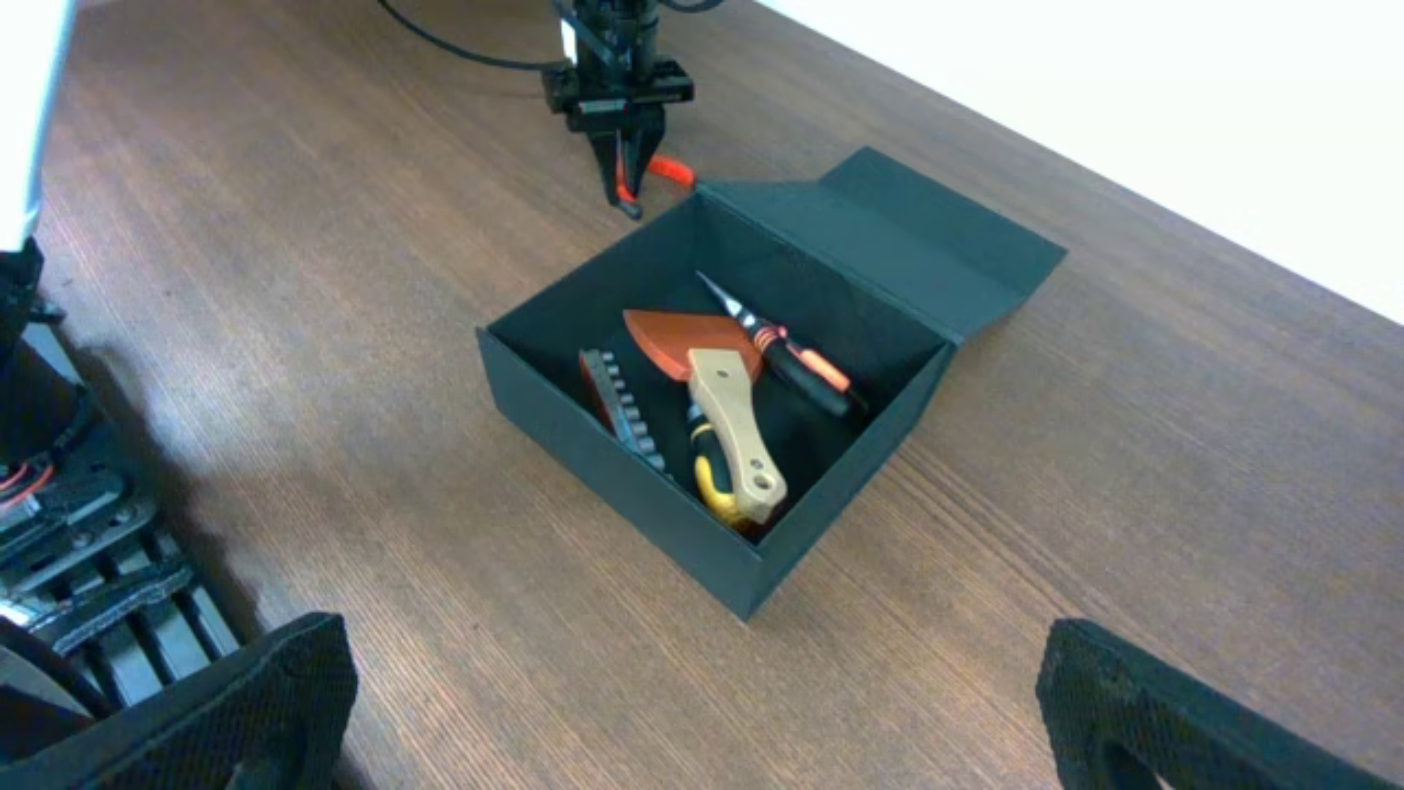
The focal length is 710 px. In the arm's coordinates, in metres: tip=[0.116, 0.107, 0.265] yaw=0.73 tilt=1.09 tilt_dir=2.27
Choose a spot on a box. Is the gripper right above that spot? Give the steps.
Box: pixel (880, 264)
Spot straight below the gripper: below the image
Offset right in the image ≈ 0.132 m
Offset up in the image ≈ 0.326 m
Image right, in the arm's axes = (cos(yaw), sin(yaw)) = (cos(0.73), sin(0.73)) = (0.745, 0.667)
Image up, in the arm's axes = (-sin(yaw), cos(yaw)) = (-0.667, 0.745)
Move = offset right × image right + offset up × image up = 0.132 × (0.745, 0.667) + 0.326 × (-0.667, 0.745) = (-0.119, 0.331) m
Goal = tip + move = (0.116, 0.107) + (-0.119, 0.331) = (-0.003, 0.438) m
Distance to move = √((-0.119)² + 0.331²) = 0.352 m
Lined up (within 0.02 m)? 0.352 ≥ 0.02, so no
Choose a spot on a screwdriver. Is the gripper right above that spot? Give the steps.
Screwdriver: pixel (806, 371)
Spot straight below the gripper: below the image
Offset right in the image ≈ 0.081 m
Offset up in the image ≈ 0.254 m
Image right, in the arm's axes = (cos(yaw), sin(yaw)) = (cos(0.73), sin(0.73)) = (0.745, 0.667)
Image up, in the arm's axes = (-sin(yaw), cos(yaw)) = (-0.667, 0.745)
Move = offset right × image right + offset up × image up = 0.081 × (0.745, 0.667) + 0.254 × (-0.667, 0.745) = (-0.109, 0.243) m
Goal = tip + move = (0.116, 0.107) + (-0.109, 0.243) = (0.007, 0.350) m
Distance to move = √((-0.109)² + 0.243²) = 0.266 m
Lined up (within 0.02 m)? 0.266 ≥ 0.02, so no
